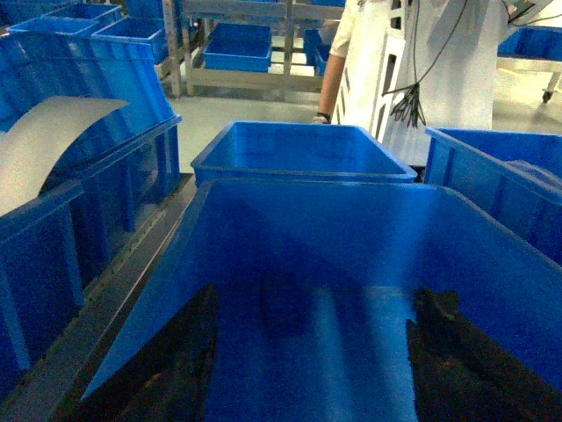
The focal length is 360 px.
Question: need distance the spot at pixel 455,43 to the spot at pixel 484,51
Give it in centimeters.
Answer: 10 centimetres

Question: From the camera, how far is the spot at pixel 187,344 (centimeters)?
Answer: 7 centimetres

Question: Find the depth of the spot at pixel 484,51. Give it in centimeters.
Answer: 106 centimetres

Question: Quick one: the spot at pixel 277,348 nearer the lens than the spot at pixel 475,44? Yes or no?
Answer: Yes

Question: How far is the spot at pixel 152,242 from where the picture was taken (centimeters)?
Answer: 59 centimetres

